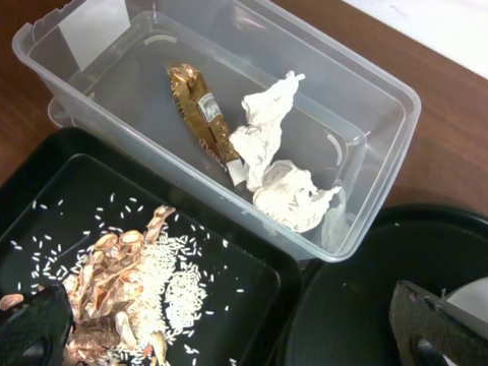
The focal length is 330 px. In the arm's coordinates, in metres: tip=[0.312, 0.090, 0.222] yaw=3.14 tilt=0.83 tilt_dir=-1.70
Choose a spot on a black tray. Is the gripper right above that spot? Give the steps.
Black tray: pixel (437, 247)
Where the gripper would land: (198, 307)
Error right in the image ≈ 0.262 m
Error up in the image ≈ 0.063 m
Image right, in the arm's axes = (cos(yaw), sin(yaw)) = (cos(3.14), sin(3.14)) = (-1.000, 0.002)
Image up, in the arm's axes = (-sin(yaw), cos(yaw)) = (-0.002, -1.000)
Move = error right * image right + error up * image up = 0.262 * (-1.000, 0.002) + 0.063 * (-0.002, -1.000) = (-0.262, -0.062) m
New position = tip + move = (0.312, 0.090) + (-0.262, -0.062) = (0.050, 0.028) m
Distance to move = sqrt((-0.262)^2 + (-0.062)^2) = 0.269 m
Lined up (within 0.02 m)? 0.269 >= 0.02, so no
